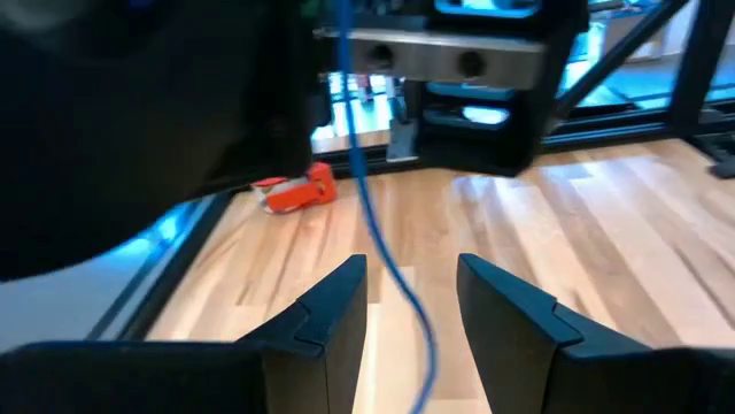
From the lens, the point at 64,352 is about 36 mm away.
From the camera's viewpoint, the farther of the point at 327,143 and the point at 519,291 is the point at 327,143.
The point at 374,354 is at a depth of 359 mm.
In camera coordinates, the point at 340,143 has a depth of 744 mm.
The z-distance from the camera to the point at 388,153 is 638 mm.
